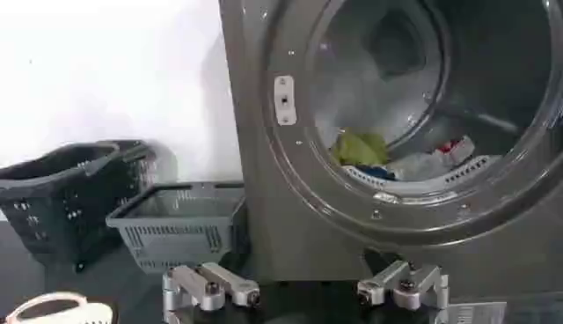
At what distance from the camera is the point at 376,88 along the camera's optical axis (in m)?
0.12

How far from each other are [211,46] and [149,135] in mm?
50

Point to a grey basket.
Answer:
(180,224)

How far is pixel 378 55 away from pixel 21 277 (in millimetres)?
154

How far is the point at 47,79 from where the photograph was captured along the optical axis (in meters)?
0.13

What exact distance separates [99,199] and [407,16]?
0.13 m

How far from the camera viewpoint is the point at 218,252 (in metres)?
0.09

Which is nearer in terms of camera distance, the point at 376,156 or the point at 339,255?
the point at 339,255

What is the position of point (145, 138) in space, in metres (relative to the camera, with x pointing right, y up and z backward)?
(-0.062, 0.011, -0.134)

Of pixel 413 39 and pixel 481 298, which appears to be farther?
pixel 413 39

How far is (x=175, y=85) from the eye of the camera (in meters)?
0.12

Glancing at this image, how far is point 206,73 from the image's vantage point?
0.12m

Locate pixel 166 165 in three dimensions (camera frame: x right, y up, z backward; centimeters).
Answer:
(-5.4, -0.1, -13.8)

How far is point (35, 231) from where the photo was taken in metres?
0.10

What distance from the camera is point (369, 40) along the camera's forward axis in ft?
0.37

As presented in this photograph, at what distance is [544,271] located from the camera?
0.06 meters

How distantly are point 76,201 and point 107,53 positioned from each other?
63 millimetres
